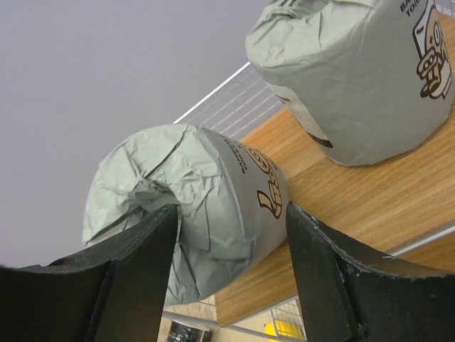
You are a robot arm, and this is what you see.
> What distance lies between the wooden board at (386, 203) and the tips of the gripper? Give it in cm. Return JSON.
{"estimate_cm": 11.8}
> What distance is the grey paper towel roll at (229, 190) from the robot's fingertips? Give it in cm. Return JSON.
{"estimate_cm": 1.6}
